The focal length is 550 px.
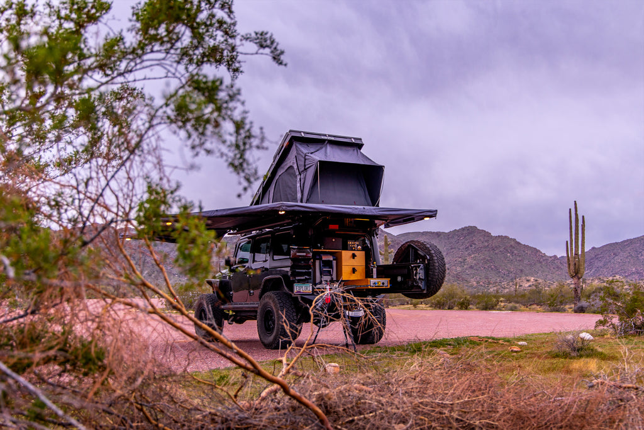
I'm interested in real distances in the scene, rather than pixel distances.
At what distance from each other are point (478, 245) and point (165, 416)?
55.6m

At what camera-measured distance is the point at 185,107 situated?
10.7 ft

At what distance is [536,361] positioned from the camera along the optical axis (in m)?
7.54

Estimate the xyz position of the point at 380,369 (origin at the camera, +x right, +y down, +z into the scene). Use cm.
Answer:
(49, 131, 466)

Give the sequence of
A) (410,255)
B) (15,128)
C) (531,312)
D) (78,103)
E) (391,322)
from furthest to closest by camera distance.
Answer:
(531,312) → (391,322) → (410,255) → (15,128) → (78,103)

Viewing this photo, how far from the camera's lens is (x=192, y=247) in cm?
287

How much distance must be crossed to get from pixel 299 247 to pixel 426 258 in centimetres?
252

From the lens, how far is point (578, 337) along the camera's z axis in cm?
865

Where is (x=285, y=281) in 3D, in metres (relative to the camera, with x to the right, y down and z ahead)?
(-0.65, 1.17, 9.70)

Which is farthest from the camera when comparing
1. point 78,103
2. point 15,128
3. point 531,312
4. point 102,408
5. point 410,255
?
point 531,312

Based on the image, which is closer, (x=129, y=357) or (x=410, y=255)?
(x=129, y=357)

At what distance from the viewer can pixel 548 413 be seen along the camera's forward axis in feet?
13.2

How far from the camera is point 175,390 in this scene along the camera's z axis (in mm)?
3668

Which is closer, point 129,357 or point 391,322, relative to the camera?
point 129,357

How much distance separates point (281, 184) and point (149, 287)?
29.6 feet

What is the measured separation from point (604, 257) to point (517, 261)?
8.37m

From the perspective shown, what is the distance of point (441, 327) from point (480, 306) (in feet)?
45.1

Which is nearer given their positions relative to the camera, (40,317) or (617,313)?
(40,317)

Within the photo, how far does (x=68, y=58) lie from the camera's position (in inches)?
131

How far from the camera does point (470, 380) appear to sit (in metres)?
4.18

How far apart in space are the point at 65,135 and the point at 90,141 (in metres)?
0.90

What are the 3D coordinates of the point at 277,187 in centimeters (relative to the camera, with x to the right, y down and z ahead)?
(-101, -62, 1233)

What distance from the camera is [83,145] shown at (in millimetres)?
3871
